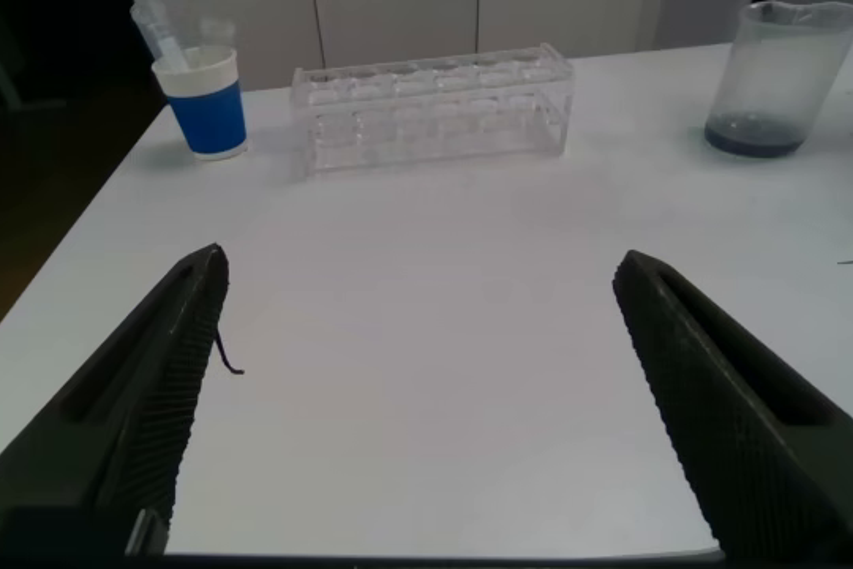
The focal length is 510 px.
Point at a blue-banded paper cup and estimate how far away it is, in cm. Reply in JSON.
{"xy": [201, 89], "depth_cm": 45.9}
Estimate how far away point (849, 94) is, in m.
0.501
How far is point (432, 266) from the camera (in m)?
0.354
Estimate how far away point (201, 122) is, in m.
0.481
